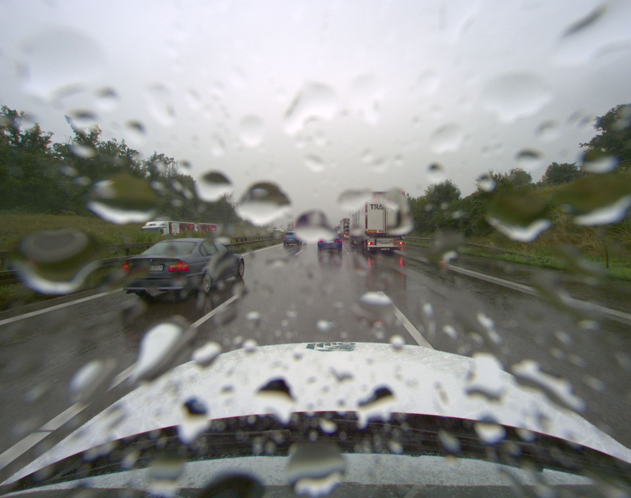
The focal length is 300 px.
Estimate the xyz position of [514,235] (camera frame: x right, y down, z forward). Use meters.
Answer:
(13.84, -0.97, 20.24)

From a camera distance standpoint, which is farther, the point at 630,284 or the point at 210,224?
the point at 210,224

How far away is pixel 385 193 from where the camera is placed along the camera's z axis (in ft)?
62.7

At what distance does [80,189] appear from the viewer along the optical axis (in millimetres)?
61348

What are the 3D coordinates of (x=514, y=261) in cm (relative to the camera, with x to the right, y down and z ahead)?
(944, 57, 1390)

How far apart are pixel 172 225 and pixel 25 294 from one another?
113 feet

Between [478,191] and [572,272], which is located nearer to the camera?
[572,272]

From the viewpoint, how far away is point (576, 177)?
71.7 feet

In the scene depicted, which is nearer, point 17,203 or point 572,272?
point 572,272

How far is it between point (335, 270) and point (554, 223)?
13.8 m

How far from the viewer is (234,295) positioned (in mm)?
7379

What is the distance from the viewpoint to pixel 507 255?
1465 centimetres

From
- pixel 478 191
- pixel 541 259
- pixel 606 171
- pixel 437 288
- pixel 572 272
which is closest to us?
pixel 437 288

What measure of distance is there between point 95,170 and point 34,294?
75.3 meters

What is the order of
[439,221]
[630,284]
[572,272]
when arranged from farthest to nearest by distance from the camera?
[439,221] > [572,272] > [630,284]

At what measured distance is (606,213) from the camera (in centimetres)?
1418

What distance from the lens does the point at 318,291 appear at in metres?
7.61

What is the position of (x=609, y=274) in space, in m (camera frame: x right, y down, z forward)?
(9.27, 0.78, 9.17)

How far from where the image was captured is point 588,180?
62.6 ft

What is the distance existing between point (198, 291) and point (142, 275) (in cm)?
117

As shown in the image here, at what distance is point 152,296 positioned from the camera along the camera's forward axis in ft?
21.2

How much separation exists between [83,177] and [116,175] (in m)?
16.6

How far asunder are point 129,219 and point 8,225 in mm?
31616
